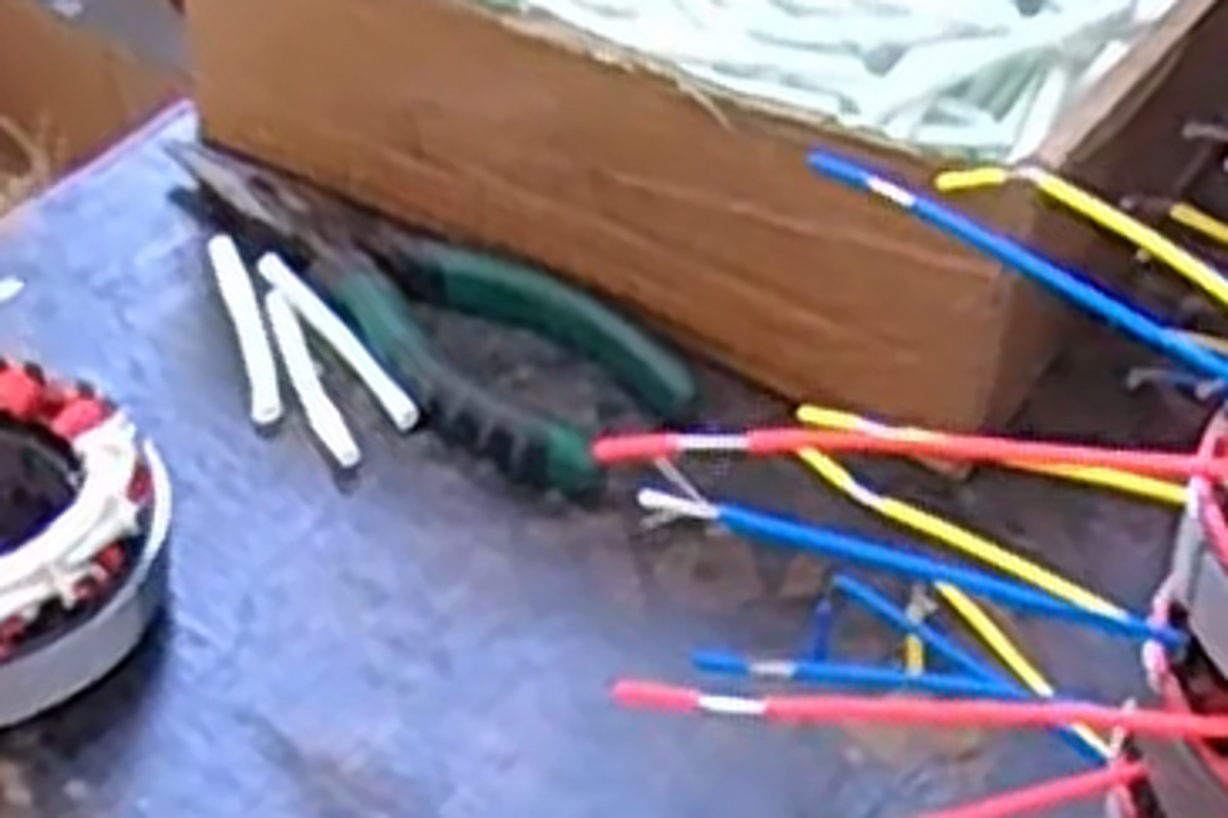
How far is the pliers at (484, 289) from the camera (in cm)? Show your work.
Edge pixels: (218, 149), (650, 415)
Real span parallel to the image plane ≈ 12.6 cm
Span in the image = √((650 − 218)² + (415 − 149)²) = 507 px
Focal length ≈ 2300 px
Depth = focal length × real span / span in the image = 2300 × 12.6 / 507 = 57.2 cm
